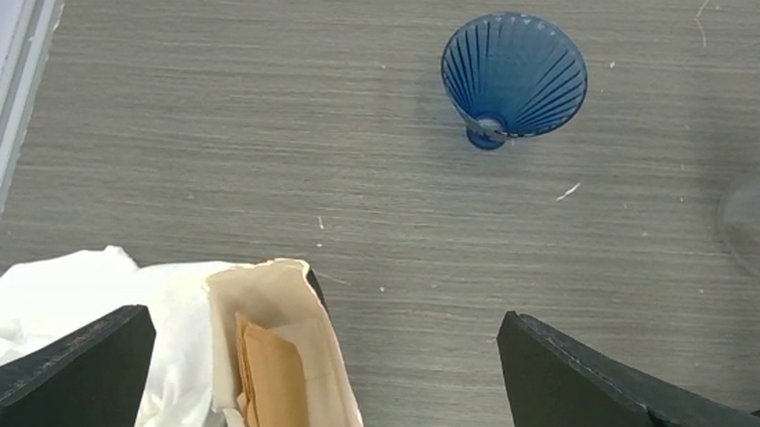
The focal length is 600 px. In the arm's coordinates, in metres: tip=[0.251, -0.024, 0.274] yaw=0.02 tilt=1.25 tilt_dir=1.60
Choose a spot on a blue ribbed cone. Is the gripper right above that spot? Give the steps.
Blue ribbed cone: at (513, 60)
Spot straight below the gripper: (331, 400)
Offset right in the image ≈ 0.127 m
Offset up in the image ≈ 0.243 m
Image right, in the arm's axes = (cos(yaw), sin(yaw)) = (cos(0.02), sin(0.02)) = (1.000, 0.020)
Image up, in the arm's axes = (-sin(yaw), cos(yaw)) = (-0.020, 1.000)
Move = offset right * image right + offset up * image up = 0.127 * (1.000, 0.020) + 0.243 * (-0.020, 1.000) = (0.122, 0.246) m
Target = tip + move = (0.251, -0.024) + (0.122, 0.246) = (0.373, 0.222) m
Length of the move = sqrt(0.122^2 + 0.246^2) = 0.275 m
Lined up (within 0.02 m)? 0.275 >= 0.02, so no
